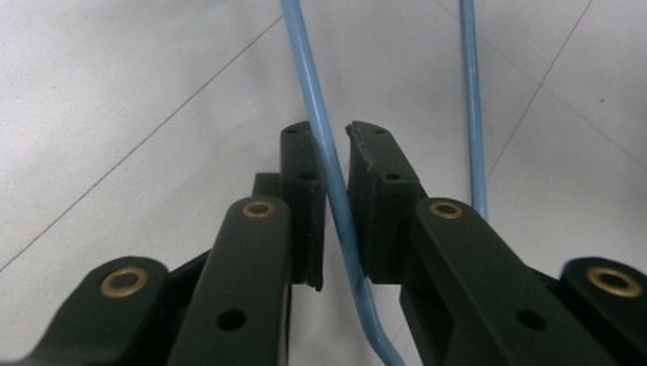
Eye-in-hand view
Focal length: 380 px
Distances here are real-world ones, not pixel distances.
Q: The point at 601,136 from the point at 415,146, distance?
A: about 84 millimeters
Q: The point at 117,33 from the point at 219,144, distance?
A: about 49 millimeters
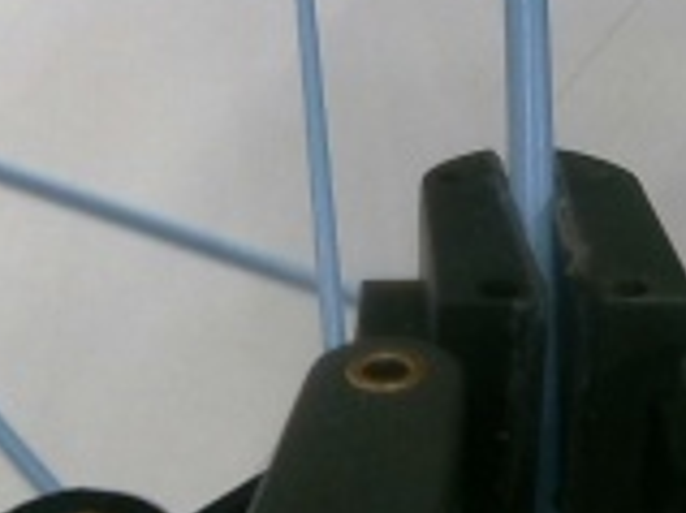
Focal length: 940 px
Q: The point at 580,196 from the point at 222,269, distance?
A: about 204 millimeters
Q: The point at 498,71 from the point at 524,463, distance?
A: about 287 millimeters
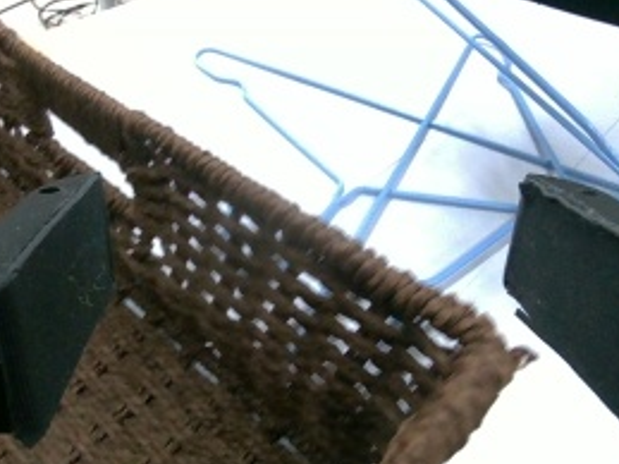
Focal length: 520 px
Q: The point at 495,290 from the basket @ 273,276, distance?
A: about 166 millimeters
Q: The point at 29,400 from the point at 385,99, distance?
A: about 389 millimeters
